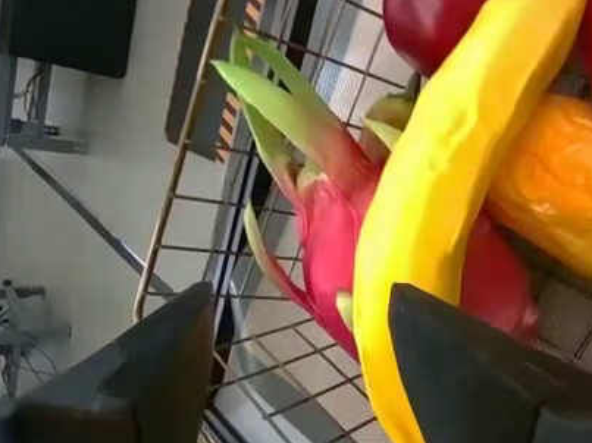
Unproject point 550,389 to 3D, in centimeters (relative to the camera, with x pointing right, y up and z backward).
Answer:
(3.2, -2.1, -6.3)

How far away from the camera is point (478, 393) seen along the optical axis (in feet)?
0.237

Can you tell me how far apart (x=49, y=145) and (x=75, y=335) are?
112.2 centimetres

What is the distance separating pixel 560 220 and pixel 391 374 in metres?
0.083

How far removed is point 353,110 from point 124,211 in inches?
87.95

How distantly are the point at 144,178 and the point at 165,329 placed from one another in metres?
2.252

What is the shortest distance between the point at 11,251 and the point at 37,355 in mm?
1156

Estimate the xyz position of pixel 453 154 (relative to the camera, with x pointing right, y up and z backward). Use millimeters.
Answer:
(46, 20, -145)

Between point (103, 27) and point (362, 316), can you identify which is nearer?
point (362, 316)

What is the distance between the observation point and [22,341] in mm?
2656

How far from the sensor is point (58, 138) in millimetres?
2638

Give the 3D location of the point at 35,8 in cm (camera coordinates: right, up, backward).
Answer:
(-117.1, 96.4, -204.1)

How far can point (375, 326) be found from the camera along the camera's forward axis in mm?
140

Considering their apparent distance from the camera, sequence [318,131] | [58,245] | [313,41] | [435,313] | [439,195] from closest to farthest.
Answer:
[435,313] < [439,195] < [318,131] < [313,41] < [58,245]

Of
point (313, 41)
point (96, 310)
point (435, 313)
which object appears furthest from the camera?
point (96, 310)

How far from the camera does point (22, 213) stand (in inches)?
139.71

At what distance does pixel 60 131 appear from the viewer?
299.6cm

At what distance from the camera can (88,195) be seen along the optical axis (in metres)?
2.667

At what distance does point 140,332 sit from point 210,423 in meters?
0.337

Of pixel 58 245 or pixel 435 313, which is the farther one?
pixel 58 245

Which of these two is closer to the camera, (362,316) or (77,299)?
(362,316)

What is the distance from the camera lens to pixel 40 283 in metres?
3.215

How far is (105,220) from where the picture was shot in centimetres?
249.8
